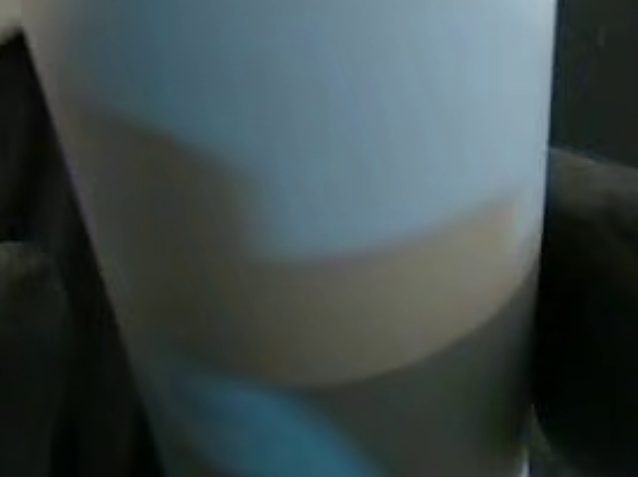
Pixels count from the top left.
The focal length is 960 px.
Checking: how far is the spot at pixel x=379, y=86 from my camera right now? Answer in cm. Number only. 6
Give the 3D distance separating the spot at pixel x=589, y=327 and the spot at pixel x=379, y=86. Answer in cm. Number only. 3
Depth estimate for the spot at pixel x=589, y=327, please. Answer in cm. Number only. 8
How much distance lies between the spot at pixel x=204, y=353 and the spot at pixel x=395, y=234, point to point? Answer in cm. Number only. 2
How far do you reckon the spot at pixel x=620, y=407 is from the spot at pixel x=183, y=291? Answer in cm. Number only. 3
